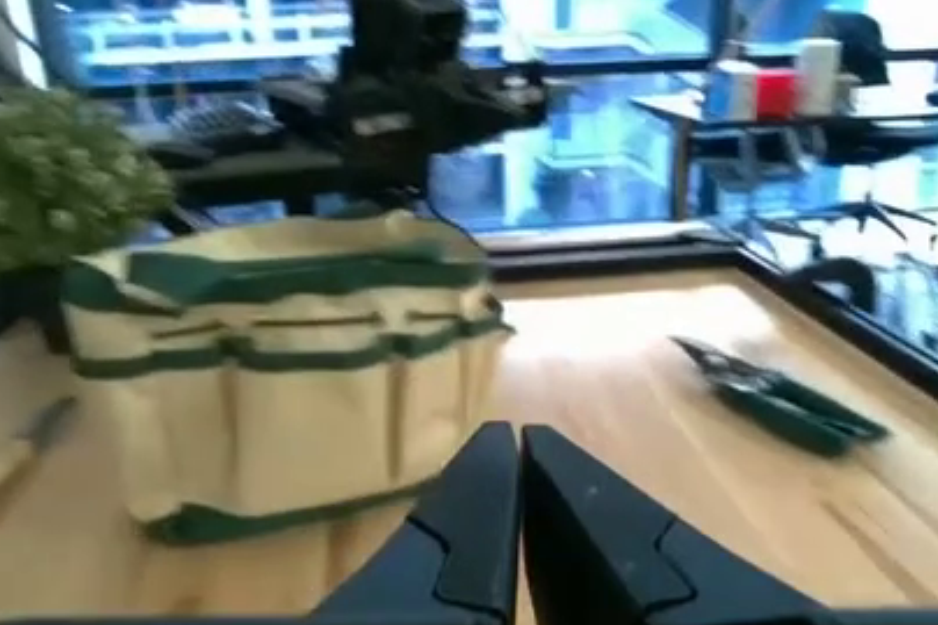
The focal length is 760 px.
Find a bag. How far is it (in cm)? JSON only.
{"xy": [289, 342], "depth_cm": 35.2}
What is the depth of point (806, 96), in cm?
227.6
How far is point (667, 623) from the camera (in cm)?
5.5
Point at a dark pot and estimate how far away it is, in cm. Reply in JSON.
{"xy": [31, 284], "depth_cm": 60.2}
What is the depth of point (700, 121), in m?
2.45
